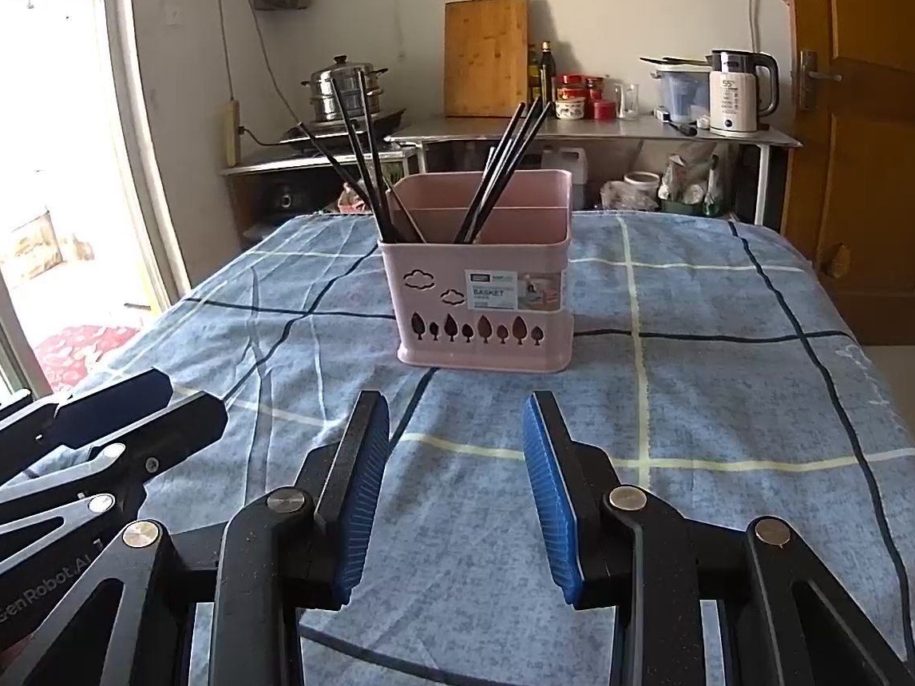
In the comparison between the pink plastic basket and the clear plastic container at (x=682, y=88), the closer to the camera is the pink plastic basket.
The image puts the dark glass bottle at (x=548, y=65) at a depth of 157 cm.
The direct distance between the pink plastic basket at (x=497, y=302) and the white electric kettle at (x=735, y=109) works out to 113 cm.
